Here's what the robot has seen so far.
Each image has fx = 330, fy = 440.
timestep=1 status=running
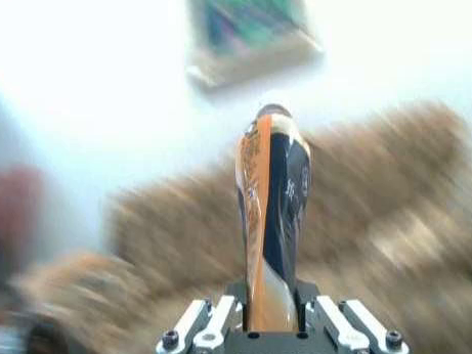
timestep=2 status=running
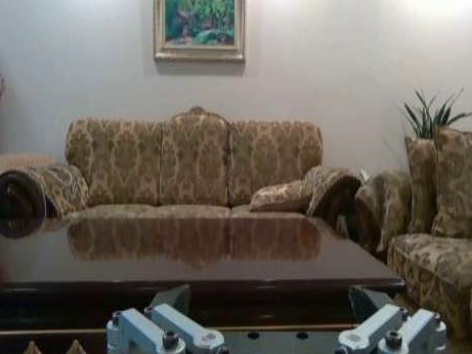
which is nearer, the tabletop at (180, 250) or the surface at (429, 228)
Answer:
tabletop at (180, 250)
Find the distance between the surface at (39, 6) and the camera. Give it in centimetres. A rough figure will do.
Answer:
290
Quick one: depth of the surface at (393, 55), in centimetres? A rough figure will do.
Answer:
291
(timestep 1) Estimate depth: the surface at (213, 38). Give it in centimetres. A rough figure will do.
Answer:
158
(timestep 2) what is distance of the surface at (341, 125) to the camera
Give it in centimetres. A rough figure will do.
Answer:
293
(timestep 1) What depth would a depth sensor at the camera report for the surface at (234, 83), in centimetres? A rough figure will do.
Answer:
159
